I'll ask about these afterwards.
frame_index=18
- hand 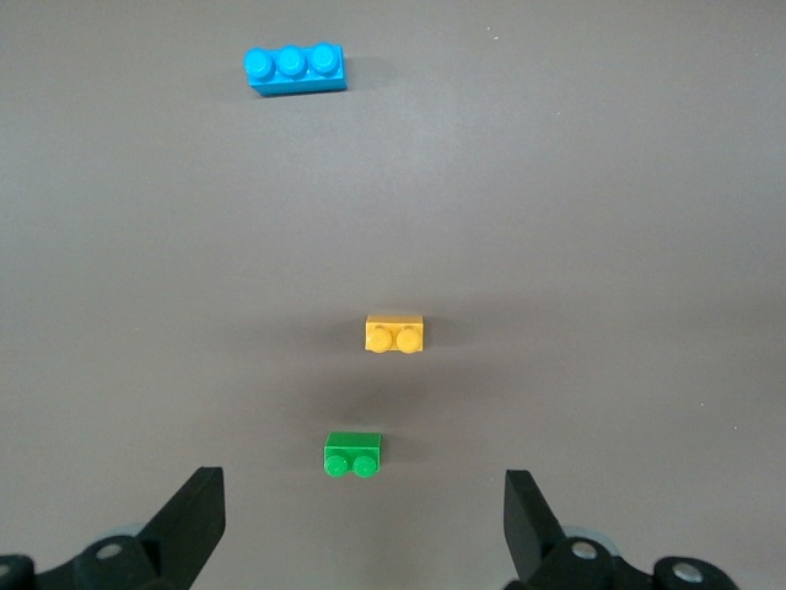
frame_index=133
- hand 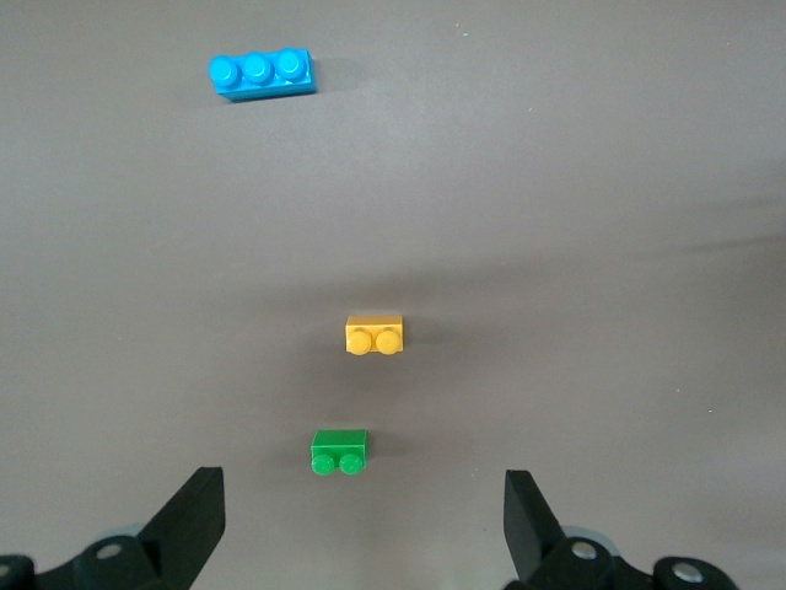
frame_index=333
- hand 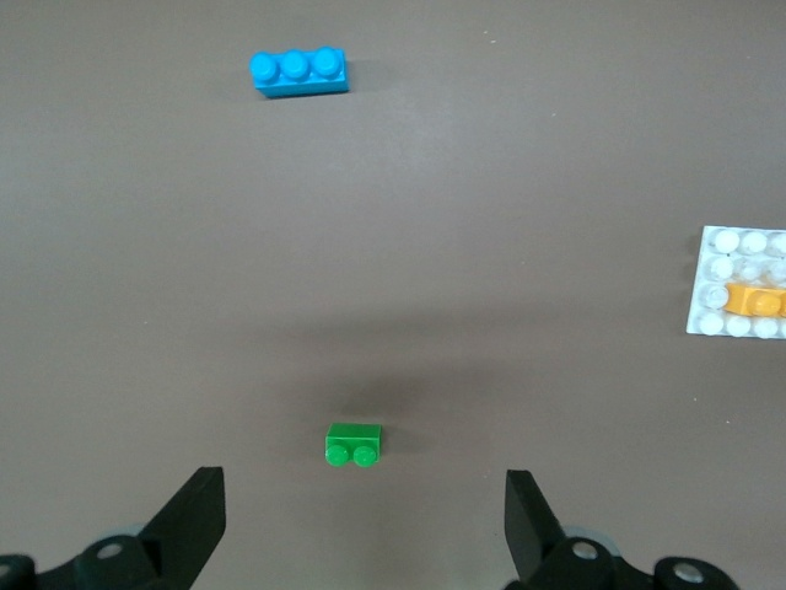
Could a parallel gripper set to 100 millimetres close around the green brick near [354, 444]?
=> Yes.
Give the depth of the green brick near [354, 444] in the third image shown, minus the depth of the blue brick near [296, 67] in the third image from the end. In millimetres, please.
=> 101 millimetres.
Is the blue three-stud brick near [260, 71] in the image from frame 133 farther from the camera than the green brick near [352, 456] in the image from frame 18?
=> No.
